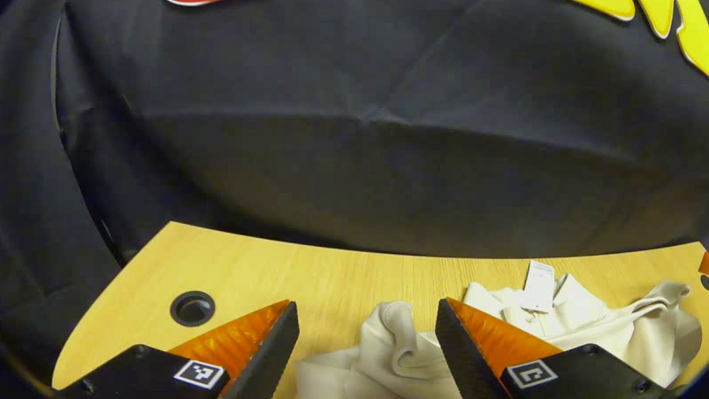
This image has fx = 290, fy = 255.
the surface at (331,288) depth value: 30.0 cm
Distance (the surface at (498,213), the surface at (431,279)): 11.7 cm
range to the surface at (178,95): 27.1 cm
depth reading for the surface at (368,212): 32.4 cm
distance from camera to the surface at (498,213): 29.6 cm
